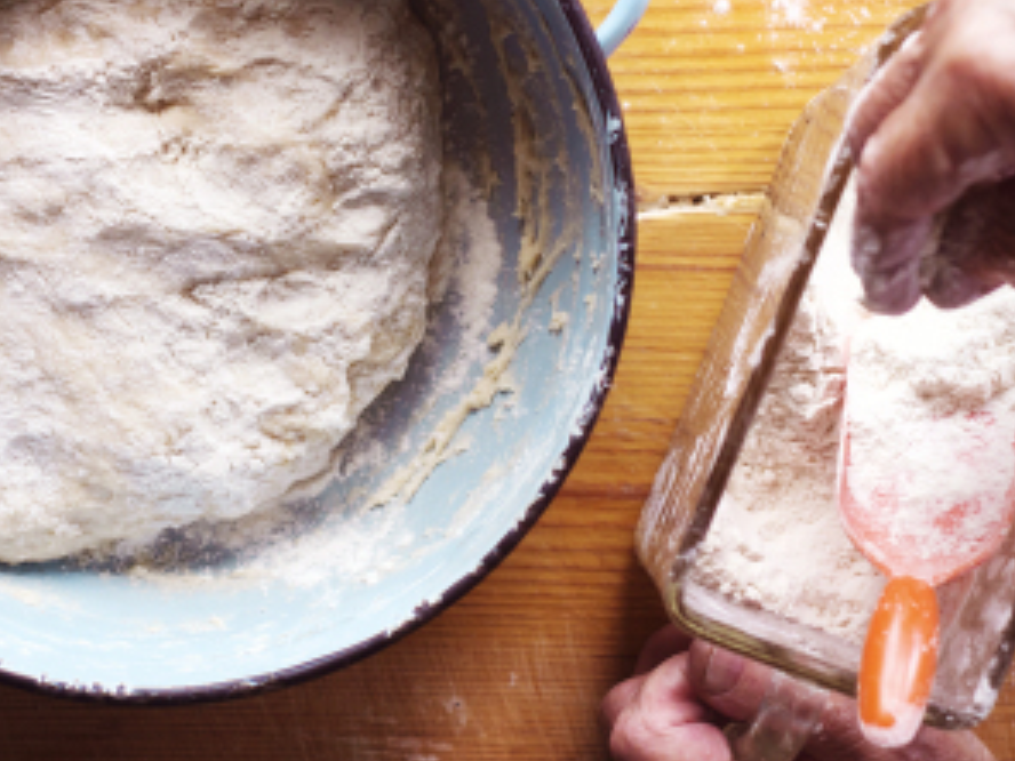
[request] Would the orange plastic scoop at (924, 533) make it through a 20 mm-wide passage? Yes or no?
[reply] No
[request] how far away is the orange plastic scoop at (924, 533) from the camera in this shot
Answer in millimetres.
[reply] 544 mm
